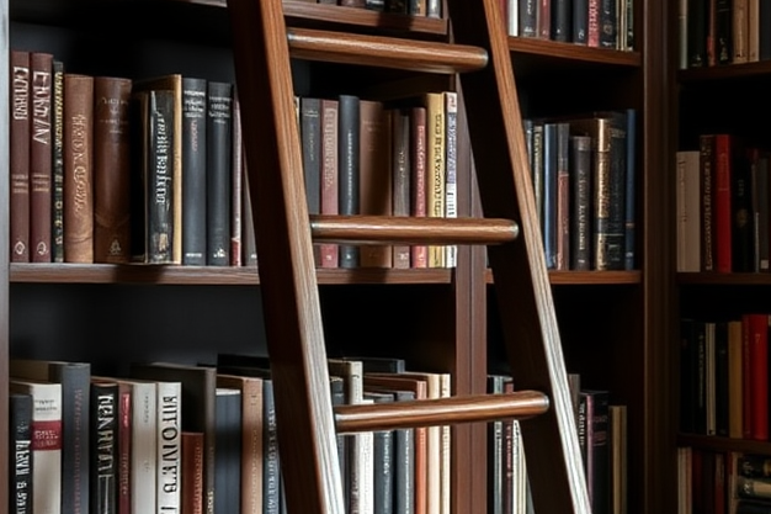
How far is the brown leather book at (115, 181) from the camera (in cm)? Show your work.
Edges: (112, 77), (112, 263)
Physical size ≈ 25.1 cm
Size in the image = 263 - 77 = 186 px
Focal length ≈ 1530 px
Depth = focal length × physical size / size in the image = 1530 × 25.1 / 186 = 206.5 cm
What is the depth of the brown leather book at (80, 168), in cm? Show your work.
Edges: (78, 74), (77, 263)
Physical size ≈ 25.0 cm
Size in the image = √((78 - 77)² + (263 - 74)²) = 189 px
Depth = focal length × physical size / size in the image = 1530 × 25.0 / 189 = 202.4 cm
